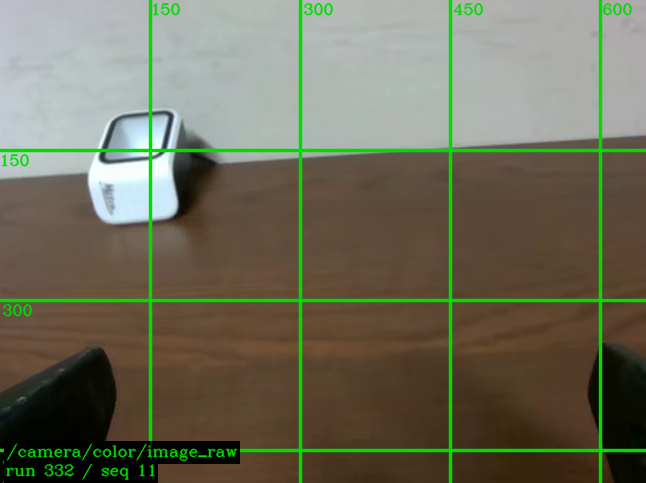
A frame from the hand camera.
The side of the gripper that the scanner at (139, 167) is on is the left.
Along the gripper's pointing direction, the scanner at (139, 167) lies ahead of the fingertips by 39 centimetres.
